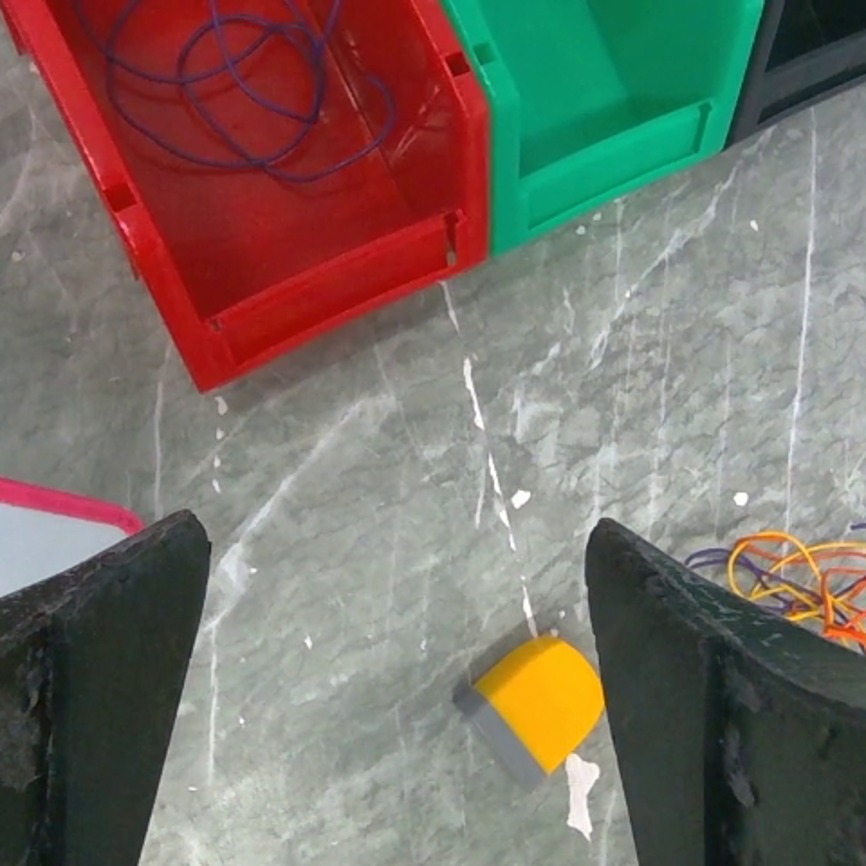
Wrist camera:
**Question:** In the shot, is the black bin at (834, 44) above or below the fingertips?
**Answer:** above

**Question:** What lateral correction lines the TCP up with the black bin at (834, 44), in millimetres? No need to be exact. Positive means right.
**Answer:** 181

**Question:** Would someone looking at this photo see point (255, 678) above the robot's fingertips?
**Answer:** no

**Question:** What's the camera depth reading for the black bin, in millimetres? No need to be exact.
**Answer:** 334

